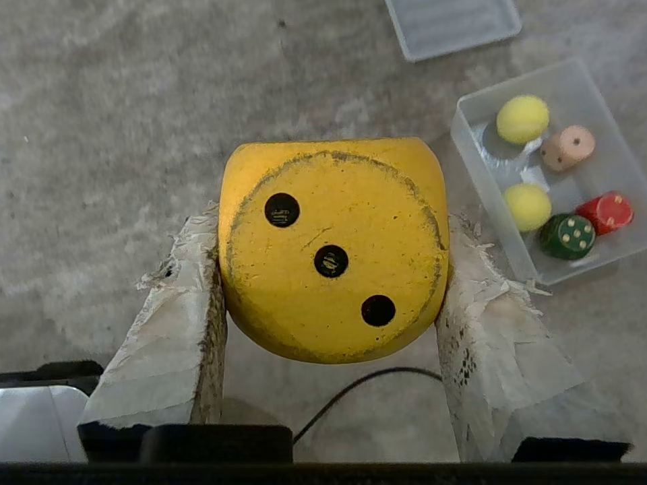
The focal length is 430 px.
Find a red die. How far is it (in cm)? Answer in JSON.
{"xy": [604, 212], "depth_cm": 54.6}
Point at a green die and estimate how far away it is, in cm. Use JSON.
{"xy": [567, 236], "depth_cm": 54.5}
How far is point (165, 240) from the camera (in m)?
0.65
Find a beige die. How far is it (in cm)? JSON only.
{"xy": [568, 147], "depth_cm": 56.5}
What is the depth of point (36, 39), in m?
0.72
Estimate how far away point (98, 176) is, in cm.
67.0
